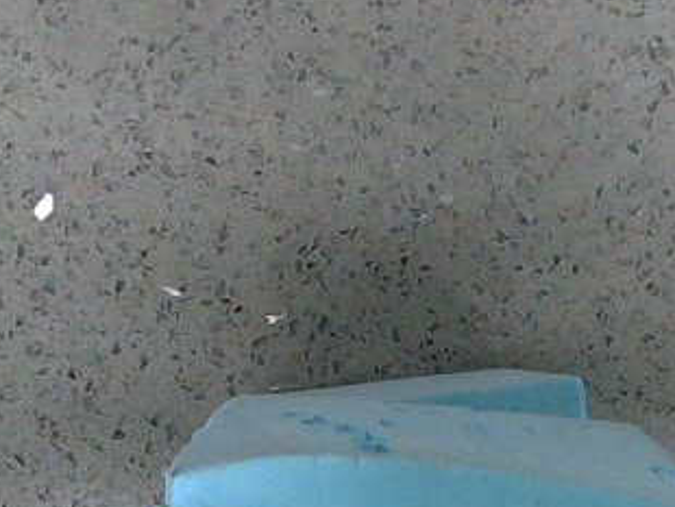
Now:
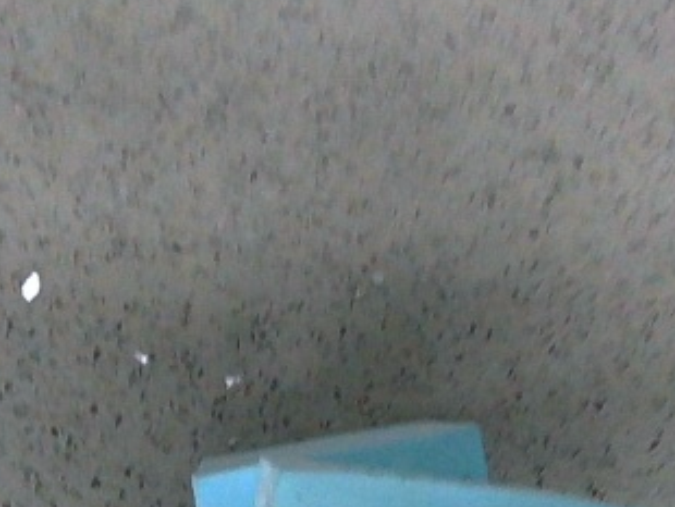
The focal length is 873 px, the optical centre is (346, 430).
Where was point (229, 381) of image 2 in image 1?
[271, 319]
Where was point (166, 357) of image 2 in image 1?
[198, 290]
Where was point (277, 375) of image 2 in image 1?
[327, 312]
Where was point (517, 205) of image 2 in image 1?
[615, 112]
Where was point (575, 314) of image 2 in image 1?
out of view
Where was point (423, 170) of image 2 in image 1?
[503, 69]
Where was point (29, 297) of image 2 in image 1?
[42, 219]
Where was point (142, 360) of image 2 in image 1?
[171, 293]
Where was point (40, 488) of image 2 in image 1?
[56, 438]
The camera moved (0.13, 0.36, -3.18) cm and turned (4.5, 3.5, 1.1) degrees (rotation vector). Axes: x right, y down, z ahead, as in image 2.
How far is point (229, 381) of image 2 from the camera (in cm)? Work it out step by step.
Match in image 1: (271, 319)
Lens distortion: small
Without the rotation = (271, 319) rotated by (-4.5, -3.5, -1.1) degrees = (216, 390)
Parallax in x = 216 - 229 = -13 px
Pixels from centre = 216 - 346 = -130 px
Depth = (focal length · move right - pixels from centre · move ahead) / parallax = (873 · 0.13 - (-130) · (-3.18)) / (-13) = (113.49 - 413.4) / (-13) = -299.91 / (-13) = 23.1 cm
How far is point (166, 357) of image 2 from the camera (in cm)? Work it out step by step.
Match in image 1: (198, 290)
Lens distortion: small
Without the rotation = (198, 290) rotated by (-4.5, -3.5, -1.1) degrees = (142, 362)
Parallax in x = 142 - 166 = -24 px
Pixels from centre = 142 - 346 = -204 px
Depth = (focal length · move right - pixels from centre · move ahead) / parallax = (873 · 0.13 - (-204) · (-3.18)) / (-24) = (113.49 - 648.72) / (-24) = -535.23 / (-24) = 22.3 cm
